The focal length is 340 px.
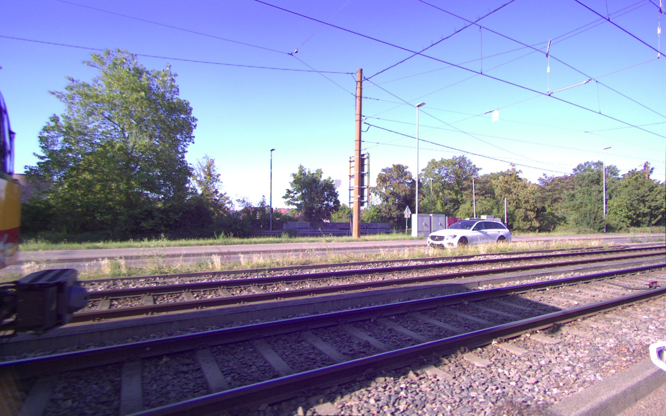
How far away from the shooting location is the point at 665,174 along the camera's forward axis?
56.5m

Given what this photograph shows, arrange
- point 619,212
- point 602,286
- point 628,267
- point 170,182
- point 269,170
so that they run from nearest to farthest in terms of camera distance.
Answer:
1. point 602,286
2. point 628,267
3. point 170,182
4. point 269,170
5. point 619,212

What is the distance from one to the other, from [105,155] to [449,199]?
52.7 metres

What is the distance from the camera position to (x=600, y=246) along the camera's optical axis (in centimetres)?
1734

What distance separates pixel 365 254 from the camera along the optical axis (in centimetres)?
1114

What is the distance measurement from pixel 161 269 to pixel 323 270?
148 inches

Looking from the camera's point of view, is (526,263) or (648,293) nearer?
(648,293)

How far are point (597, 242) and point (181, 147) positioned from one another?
1122 inches

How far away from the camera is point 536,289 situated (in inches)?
277

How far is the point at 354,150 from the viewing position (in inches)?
904

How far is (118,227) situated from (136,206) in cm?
190

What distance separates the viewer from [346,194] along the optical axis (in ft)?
79.8

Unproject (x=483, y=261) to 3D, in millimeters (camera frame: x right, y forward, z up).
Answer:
(4917, 11388, -1633)

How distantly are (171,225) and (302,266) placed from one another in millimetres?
22772

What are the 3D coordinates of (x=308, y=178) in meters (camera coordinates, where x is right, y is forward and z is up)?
(-2.90, 37.27, 3.33)

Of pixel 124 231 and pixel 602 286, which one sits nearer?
pixel 602 286

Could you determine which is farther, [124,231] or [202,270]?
[124,231]

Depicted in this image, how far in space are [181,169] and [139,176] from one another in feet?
15.7

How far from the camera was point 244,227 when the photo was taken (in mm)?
31303

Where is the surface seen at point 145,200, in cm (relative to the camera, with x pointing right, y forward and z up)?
(-1519, 2729, 78)

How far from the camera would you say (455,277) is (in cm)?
746

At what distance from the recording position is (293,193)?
40.4 meters

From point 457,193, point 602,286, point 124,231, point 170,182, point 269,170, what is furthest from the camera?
point 457,193
